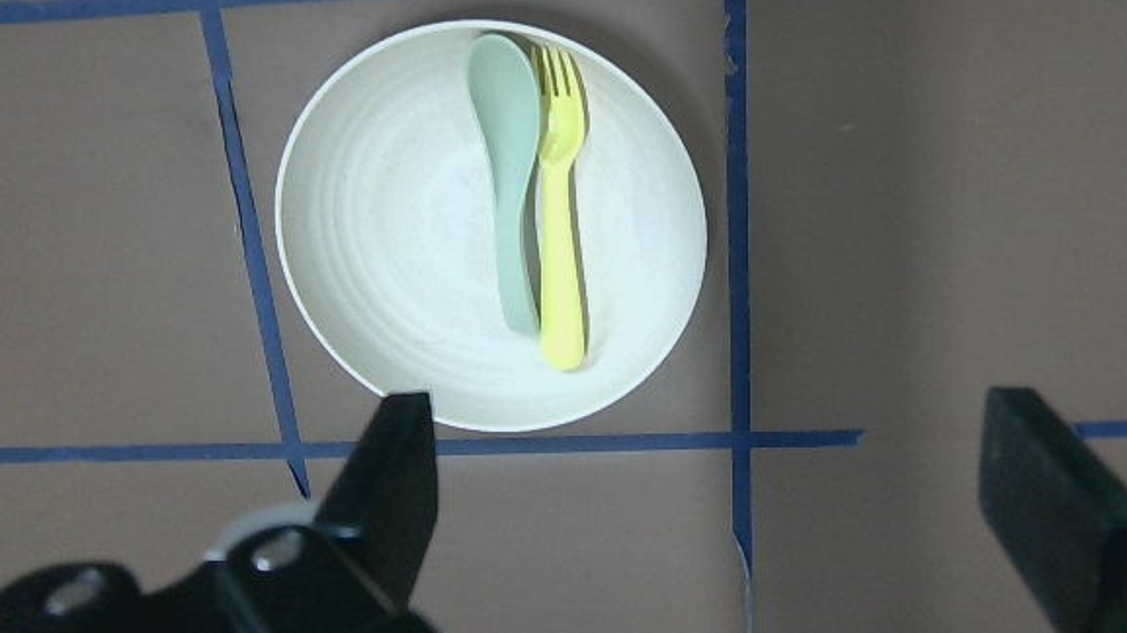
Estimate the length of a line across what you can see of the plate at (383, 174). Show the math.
Actual span ~ 20.1 cm
Edge pixels: (292, 134), (689, 314)
Span in the image = sqrt((689 - 292)**2 + (314 - 134)**2) = 436 px
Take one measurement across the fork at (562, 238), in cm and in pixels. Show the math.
Actual span ~ 15.7 cm
Edge pixels: (557, 49), (567, 369)
Span in the image = sqrt((567 - 557)**2 + (369 - 49)**2) = 320 px
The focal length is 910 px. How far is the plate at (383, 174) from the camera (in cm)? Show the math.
Distance from the camera = focal length * actual span / span in the image = 910 * 20.1 / 436 = 42.0 cm
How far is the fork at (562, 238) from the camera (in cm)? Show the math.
Distance from the camera = focal length * actual span / span in the image = 910 * 15.7 / 320 = 44.6 cm
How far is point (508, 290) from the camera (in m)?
0.436
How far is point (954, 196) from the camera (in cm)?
42.9
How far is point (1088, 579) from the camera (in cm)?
10.9
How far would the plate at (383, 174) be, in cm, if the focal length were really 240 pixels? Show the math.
Distance from the camera = focal length * actual span / span in the image = 240 * 20.1 / 436 = 11.1 cm
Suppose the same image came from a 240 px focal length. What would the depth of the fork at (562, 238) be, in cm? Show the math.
Distance from the camera = focal length * actual span / span in the image = 240 * 15.7 / 320 = 11.8 cm
